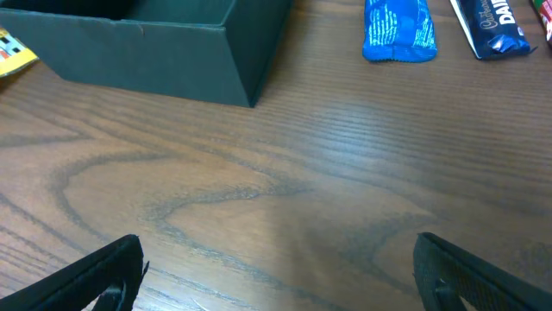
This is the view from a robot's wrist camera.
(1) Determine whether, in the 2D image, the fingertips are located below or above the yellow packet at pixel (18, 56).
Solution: Below
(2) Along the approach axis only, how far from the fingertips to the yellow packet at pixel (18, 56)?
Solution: 23.8 centimetres
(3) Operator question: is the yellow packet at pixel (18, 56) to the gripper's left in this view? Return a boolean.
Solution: True
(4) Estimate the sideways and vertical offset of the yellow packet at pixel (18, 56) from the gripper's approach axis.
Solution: 27.3 centimetres left and 4.3 centimetres up
